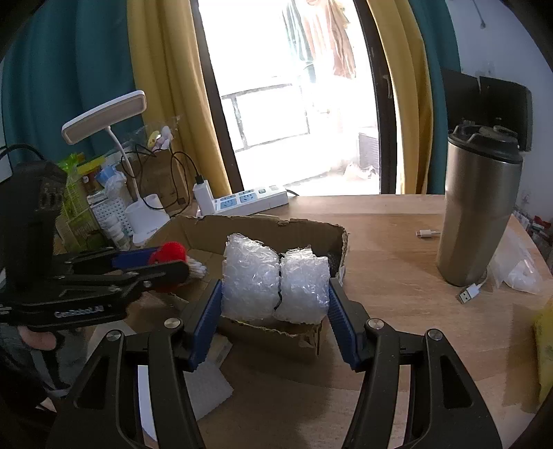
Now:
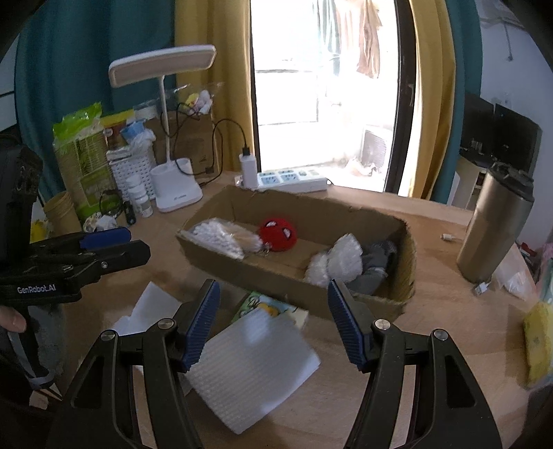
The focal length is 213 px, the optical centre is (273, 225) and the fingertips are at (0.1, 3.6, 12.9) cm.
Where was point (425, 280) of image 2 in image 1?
[388, 292]
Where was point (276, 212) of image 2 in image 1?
[219, 236]
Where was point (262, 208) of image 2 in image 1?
[208, 234]
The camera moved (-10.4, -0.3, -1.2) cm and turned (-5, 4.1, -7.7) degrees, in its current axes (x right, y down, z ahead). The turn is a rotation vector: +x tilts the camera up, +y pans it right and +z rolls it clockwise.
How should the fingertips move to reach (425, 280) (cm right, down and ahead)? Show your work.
Match in image 1: (388, 292)
Lens distortion: too large to triangulate
Depth: about 22.6 cm
Right of the camera: about 20.5 cm
Down from the camera: about 7.3 cm
From the fingertips = (right, down, depth) - fingertips = (20.5, 7.3, 22.6) - (0.1, 3.6, 12.9) = (20.4, 3.7, 9.7) cm
Between the fingers? no
